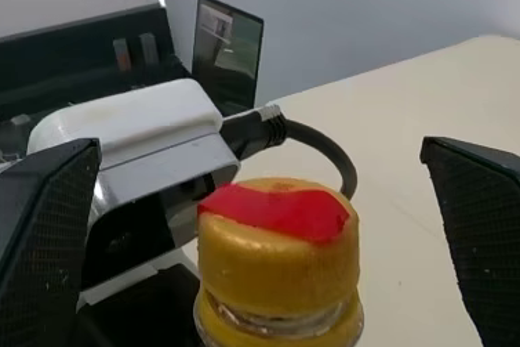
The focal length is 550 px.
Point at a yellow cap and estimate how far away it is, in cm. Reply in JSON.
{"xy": [261, 273], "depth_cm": 8.5}
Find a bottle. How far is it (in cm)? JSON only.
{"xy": [279, 314], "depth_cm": 8.6}
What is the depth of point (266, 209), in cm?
9.1
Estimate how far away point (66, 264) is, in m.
0.082
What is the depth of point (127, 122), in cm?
14.4
